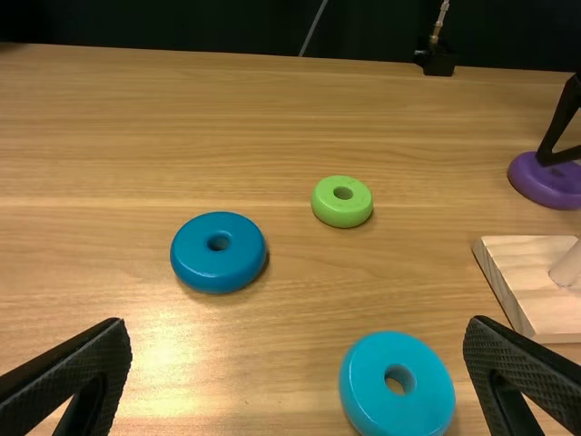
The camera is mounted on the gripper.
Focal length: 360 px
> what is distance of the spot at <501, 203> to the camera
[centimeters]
approx. 33.6 cm
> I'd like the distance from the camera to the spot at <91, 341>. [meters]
approx. 0.071 m
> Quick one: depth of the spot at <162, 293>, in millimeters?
approx. 238 mm
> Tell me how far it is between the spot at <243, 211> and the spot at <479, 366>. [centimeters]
approx. 24.4 cm
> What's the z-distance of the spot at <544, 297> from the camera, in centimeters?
approx. 23.6 cm
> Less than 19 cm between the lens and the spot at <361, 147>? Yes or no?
no
